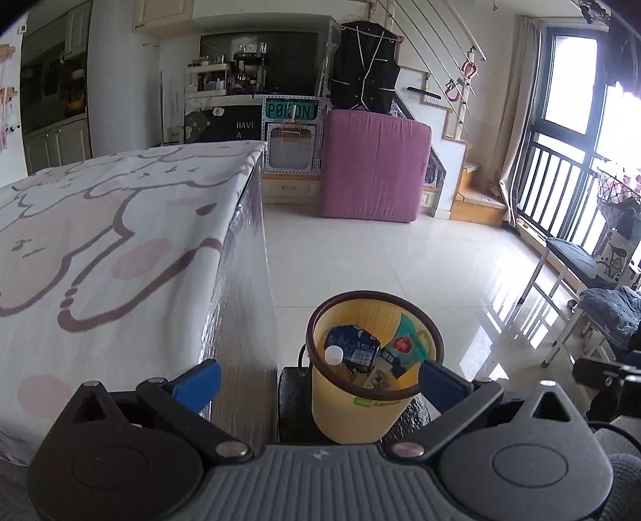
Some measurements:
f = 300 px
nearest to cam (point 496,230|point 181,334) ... Point 181,334
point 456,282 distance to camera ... 1.6 metres
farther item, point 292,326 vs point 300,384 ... Point 292,326
